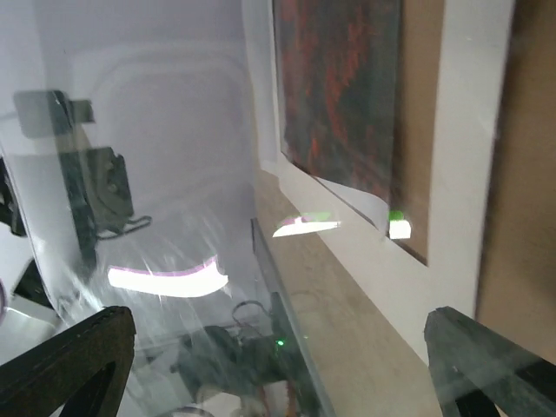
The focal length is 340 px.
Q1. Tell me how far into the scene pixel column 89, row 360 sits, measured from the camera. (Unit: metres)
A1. It's about 0.073 meters away.

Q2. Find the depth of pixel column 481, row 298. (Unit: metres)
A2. About 0.115 meters from the camera.

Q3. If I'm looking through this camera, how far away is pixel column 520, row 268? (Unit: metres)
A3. About 0.098 meters from the camera.

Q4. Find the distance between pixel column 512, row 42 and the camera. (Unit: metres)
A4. Close to 0.090 meters.

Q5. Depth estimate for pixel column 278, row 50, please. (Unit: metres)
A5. Pixel column 278, row 50 sits about 0.319 meters away.

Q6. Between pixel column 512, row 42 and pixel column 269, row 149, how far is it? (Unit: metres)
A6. 0.351 meters or so.

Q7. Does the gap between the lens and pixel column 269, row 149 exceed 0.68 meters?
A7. No

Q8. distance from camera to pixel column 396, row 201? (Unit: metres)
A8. The depth is 0.156 meters.

